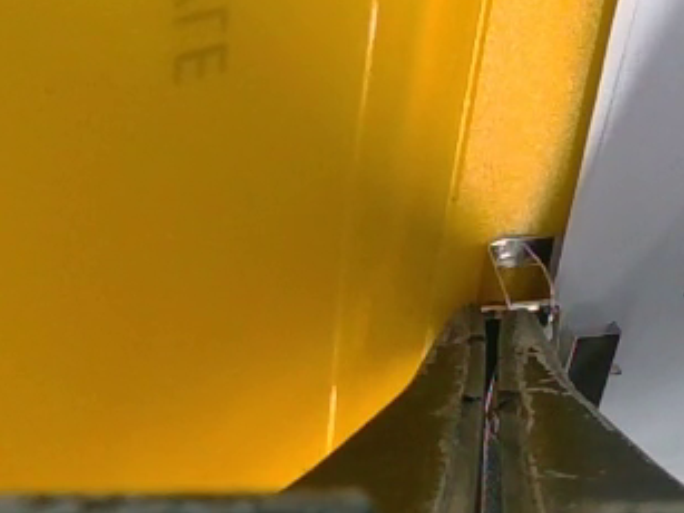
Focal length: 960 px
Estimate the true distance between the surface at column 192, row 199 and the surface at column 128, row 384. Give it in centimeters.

2.7 cm

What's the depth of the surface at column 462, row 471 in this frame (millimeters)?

It's roughly 87 mm from the lens.

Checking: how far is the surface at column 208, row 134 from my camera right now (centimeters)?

That's 11.1 cm.

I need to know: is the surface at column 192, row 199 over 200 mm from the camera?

Nope

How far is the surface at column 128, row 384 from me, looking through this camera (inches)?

The surface at column 128, row 384 sits about 5.0 in away.

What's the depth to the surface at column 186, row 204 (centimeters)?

Close to 11.6 cm.

